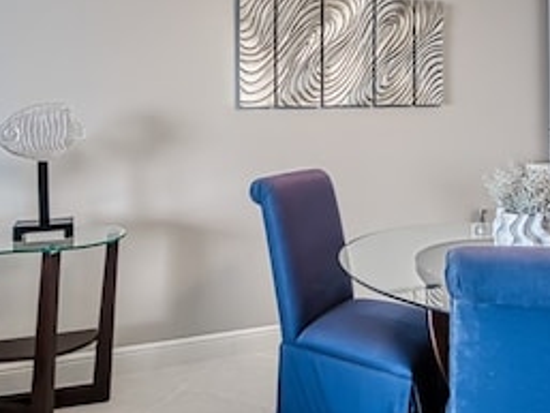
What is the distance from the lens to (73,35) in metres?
2.92

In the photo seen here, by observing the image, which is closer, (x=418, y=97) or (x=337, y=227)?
(x=337, y=227)

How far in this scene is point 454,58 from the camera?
3413mm

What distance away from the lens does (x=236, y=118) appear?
315cm

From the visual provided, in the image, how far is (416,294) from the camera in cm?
176

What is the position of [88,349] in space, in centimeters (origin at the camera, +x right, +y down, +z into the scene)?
(-81, 63, 314)

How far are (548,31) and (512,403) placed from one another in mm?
2889

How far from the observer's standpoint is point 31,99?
291 centimetres

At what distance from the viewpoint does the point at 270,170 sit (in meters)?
3.22

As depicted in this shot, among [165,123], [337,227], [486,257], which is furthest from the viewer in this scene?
[165,123]

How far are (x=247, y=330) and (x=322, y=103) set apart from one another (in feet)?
3.84

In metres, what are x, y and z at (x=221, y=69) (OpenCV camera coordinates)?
(-0.24, -0.65, 3.10)

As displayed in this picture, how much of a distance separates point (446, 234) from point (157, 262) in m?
1.37

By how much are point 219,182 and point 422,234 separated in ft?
3.55

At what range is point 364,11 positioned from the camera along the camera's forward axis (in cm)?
322

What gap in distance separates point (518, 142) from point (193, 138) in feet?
5.90

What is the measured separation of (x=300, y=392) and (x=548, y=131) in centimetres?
225

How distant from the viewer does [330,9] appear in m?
3.17

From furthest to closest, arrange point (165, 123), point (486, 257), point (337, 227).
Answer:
1. point (165, 123)
2. point (337, 227)
3. point (486, 257)

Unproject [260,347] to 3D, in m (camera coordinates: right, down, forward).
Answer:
(-0.05, 0.68, 3.32)

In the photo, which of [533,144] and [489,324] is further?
[533,144]

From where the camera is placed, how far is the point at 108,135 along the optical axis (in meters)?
3.00

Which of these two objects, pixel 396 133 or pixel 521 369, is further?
pixel 396 133
